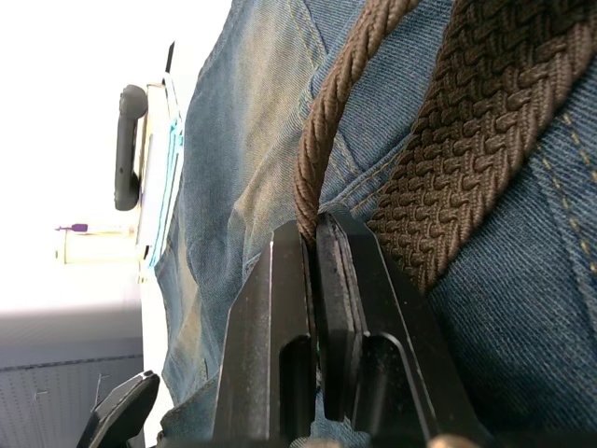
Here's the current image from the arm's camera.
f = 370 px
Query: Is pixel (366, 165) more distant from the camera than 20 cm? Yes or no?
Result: no
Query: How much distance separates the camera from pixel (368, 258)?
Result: approximately 7.2 cm
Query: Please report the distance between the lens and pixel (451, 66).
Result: approximately 8.0 cm
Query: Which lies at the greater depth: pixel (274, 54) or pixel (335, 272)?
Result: pixel (274, 54)
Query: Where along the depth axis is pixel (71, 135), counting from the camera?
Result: approximately 64.3 cm
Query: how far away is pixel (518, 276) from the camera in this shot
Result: approximately 7.3 cm
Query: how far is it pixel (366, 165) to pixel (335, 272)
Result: approximately 5.5 cm
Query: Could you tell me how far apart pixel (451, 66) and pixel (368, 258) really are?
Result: approximately 4.7 cm
